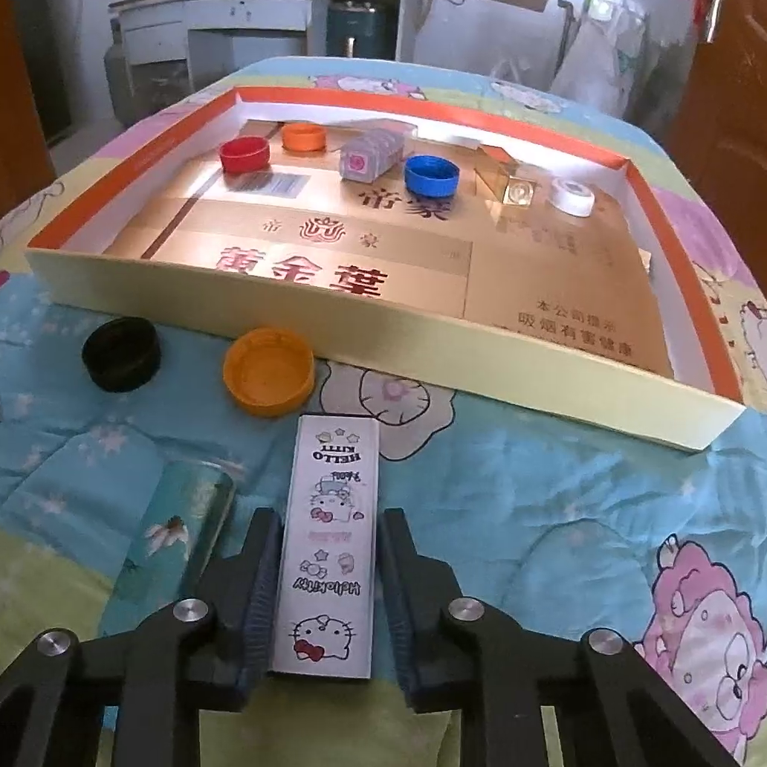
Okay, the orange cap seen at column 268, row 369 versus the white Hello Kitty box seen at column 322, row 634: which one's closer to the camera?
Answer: The white Hello Kitty box
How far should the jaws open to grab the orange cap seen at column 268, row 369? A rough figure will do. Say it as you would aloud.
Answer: Three centimetres
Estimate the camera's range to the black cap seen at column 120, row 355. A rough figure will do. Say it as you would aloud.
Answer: Sixteen centimetres
